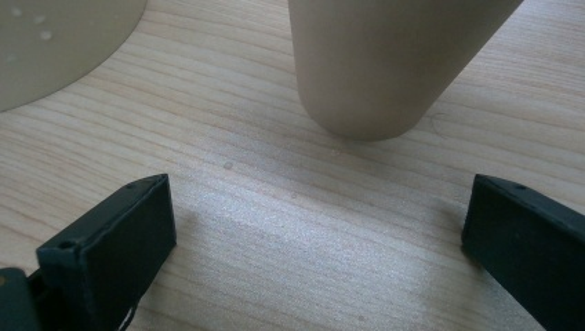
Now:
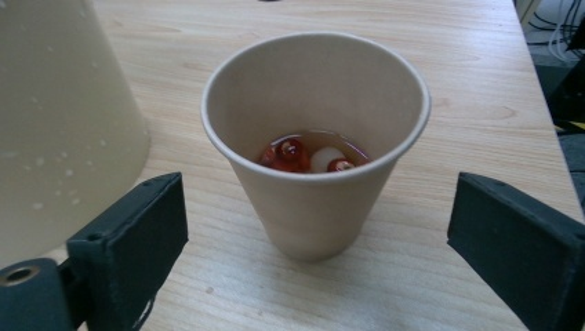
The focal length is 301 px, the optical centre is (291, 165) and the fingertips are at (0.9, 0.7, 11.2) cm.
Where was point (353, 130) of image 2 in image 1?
out of view
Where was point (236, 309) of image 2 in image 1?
[263, 190]
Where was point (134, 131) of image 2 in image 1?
out of view
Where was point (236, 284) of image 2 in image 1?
[263, 161]
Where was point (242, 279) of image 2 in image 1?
[270, 155]
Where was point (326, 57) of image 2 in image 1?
out of view
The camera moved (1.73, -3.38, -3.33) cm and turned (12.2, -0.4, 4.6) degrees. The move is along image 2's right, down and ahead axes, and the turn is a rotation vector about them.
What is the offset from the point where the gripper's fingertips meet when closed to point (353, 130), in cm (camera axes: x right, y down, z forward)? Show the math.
In image 1: out of view, so can't triangulate
Depth by eye ≈ 14.4 cm
Right of the camera = (x - centre x) · depth / focal length = (353 - 291) · 14.4 / 301 = 3.0 cm
Down from the camera = (y - centre y) · depth / focal length = (130 - 165) · 14.4 / 301 = -1.7 cm
From the fingertips = (right, down, depth) - fingertips = (3.0, -1.7, 14.4) - (0.9, 0.7, 11.2) = (2.1, -2.4, 3.2) cm
If I closed now, would that point be between the fingertips? no
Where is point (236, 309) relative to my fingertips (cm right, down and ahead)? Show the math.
In image 1: (263, 190)
Lens distortion: small
Corrected for the turn = (263, 190) rotated by (-12.2, 0.4, -4.6) degrees = (269, 259)
Shift in y = 259 - 309 = -50 px
Pixels from centre = 259 - 165 = 94 px
Depth = (focal length · move down - pixels from centre · move ahead) / shift = (301 · (-3.38) - 94 · (-3.33)) / (-50) = (-1017.38 - (-313.02)) / (-50) = -704.36 / (-50) = 14.1 cm
Right of the camera = (x - centre x) · depth / focal length = (236 - 291) · 14.1 / 301 = -2.6 cm
Down from the camera = (y - centre y) · depth / focal length = (309 - 165) · 14.1 / 301 = 6.7 cm
From the fingertips = (right, down, depth) - fingertips = (-2.6, 6.7, 14.1) - (0.9, 0.7, 11.2) = (-3.5, 6.0, 2.9) cm
If I closed now, would that point be between the fingertips? no
